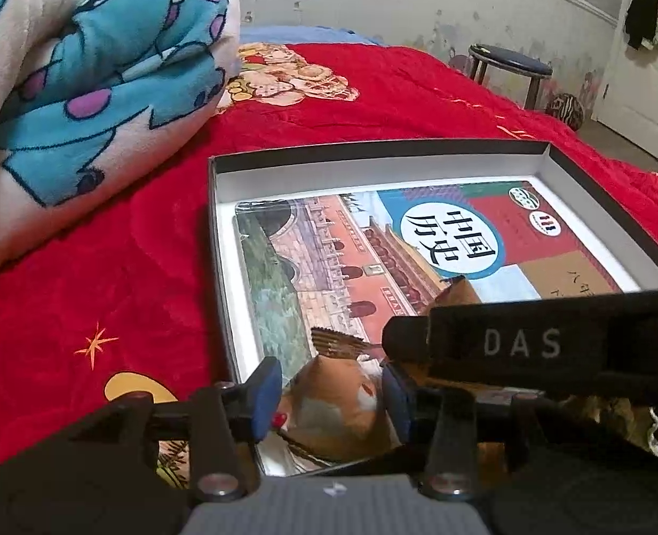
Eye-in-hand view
I'm wondering how far the spot at pixel [597, 438] is from the spot at pixel [222, 60]. Answer in centimetres. Use a full sentence. The segment joining the spot at pixel [222, 60] and the spot at pixel [597, 438] has a length of 35.8 cm.
In terms of distance to the camera, which is greater: the spot at pixel [66, 202] or the spot at pixel [96, 380]? Use a full sentence. Of the spot at pixel [66, 202] and the spot at pixel [96, 380], the one with the larger depth is the spot at pixel [66, 202].
Give the depth of the spot at pixel [78, 256] relative to the camera. Answer in centimetres. Use a full sentence. From where the picture was taken, the spot at pixel [78, 256] is about 23.5 cm away.
Is it the spot at pixel [85, 191] or the spot at pixel [633, 102] that's farther from the camera? Use a full sentence. Between the spot at pixel [85, 191] and the spot at pixel [633, 102], the one lying at greater depth is the spot at pixel [633, 102].
